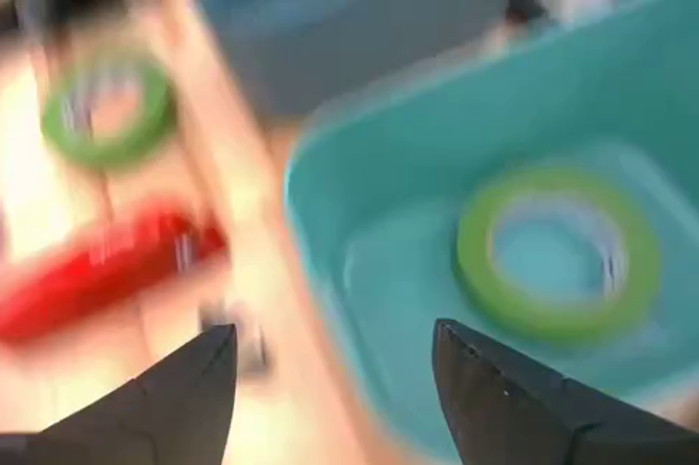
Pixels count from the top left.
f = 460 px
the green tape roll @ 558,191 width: 12.1 cm
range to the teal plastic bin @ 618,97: 30.3 cm
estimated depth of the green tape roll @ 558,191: 31.1 cm
